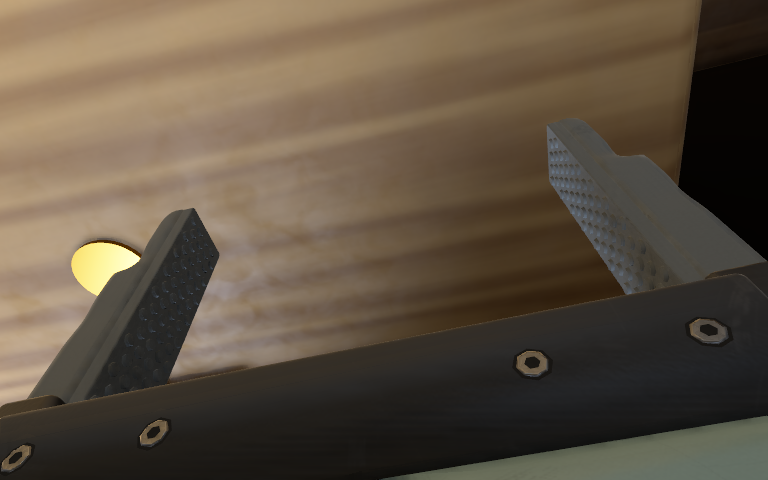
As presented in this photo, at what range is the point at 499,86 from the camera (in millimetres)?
311

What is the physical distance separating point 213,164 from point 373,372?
0.997 ft

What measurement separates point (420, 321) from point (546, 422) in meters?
0.381

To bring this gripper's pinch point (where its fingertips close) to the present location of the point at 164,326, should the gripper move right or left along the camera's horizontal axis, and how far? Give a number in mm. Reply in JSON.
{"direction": "left", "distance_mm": 52}

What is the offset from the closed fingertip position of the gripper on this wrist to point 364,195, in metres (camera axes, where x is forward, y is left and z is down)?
(0.201, 0.010, -0.018)

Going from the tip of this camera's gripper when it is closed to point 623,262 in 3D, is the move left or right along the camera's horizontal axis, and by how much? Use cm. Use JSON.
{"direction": "right", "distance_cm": 5.6}

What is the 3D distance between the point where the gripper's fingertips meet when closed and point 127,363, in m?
0.082

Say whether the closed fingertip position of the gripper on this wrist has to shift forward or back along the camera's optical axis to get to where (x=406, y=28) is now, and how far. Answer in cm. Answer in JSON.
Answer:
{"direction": "forward", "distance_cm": 13.6}

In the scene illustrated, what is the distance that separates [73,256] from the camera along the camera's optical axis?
14.55 inches

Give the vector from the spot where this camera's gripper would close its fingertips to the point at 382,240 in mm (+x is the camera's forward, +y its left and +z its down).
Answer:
(225, -3, 15)

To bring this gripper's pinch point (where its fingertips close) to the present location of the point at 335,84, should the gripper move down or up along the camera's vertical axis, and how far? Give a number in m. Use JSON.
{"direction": "up", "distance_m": 0.085}

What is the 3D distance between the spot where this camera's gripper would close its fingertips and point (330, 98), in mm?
180

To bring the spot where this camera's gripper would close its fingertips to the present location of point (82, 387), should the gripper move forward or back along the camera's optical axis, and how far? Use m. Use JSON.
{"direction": "back", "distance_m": 0.057}

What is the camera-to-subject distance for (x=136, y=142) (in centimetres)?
32.3

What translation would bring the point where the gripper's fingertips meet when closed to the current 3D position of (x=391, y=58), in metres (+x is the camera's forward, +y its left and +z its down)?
(0.146, -0.009, -0.099)

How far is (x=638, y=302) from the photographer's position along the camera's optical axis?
6.2 cm

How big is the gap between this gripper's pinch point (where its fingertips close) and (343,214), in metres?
0.211

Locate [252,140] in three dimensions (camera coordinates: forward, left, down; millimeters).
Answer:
(325, 90, -68)

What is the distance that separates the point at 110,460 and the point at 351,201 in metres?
0.299

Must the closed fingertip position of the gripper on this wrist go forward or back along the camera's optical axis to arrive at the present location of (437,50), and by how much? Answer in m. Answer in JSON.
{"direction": "forward", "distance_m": 0.144}
